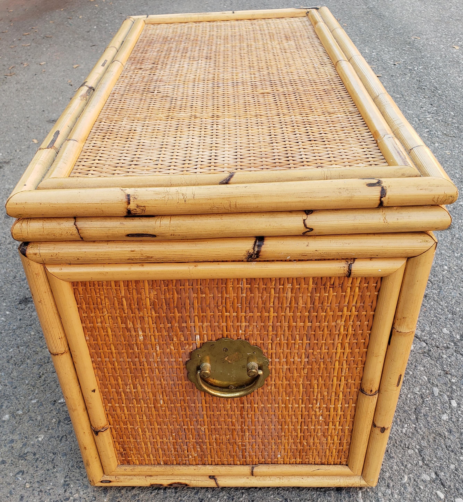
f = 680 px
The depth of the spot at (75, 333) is 0.86 m.
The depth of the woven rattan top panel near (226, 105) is 0.99 m.
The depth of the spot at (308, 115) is 0.95 m.
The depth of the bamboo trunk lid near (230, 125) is 0.94 m.
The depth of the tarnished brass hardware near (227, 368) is 0.89 m.
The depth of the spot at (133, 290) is 0.84 m.
